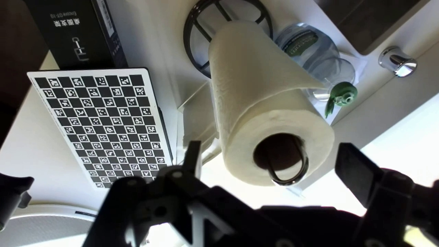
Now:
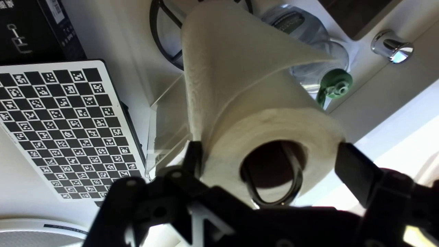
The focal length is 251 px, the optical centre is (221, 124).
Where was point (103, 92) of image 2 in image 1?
[143, 94]
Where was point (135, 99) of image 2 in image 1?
[166, 101]
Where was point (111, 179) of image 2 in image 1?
[141, 171]
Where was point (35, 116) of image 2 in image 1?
[84, 113]
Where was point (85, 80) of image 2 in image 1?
[130, 84]
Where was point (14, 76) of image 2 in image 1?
[72, 79]
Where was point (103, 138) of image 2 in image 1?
[138, 134]
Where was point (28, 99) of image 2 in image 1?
[80, 99]
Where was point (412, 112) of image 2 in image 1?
[415, 122]
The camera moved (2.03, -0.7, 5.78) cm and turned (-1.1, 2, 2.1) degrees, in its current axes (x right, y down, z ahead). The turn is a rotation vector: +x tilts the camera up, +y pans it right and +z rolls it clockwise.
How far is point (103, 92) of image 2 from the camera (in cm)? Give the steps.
In image 1: (143, 94)
Lens distortion: small
Without the rotation = (143, 94) rotated by (1.1, -2, -2.1) degrees = (132, 92)
Shift in x = 132 − 103 = 29 px
Pixels from centre = 132 − 221 = -89 px
Depth = (focal length × move right − pixels from centre × move ahead) ÷ shift = (251 × 2.03 − (-89) × 5.78) ÷ 29 = (509.53 − (-514.42)) ÷ 29 = 1023.95 ÷ 29 = 35.3 cm
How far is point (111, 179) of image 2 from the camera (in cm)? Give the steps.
In image 1: (141, 171)
Lens distortion: small
Without the rotation = (141, 171) rotated by (1.1, -2, -2.1) degrees = (133, 170)
Shift in x = 133 − 111 = 22 px
Pixels from centre = 133 − 221 = -88 px
Depth = (focal length × move right − pixels from centre × move ahead) ÷ shift = (251 × 2.03 − (-88) × 5.78) ÷ 22 = (509.53 − (-508.64)) ÷ 22 = 1018.17 ÷ 22 = 46.3 cm
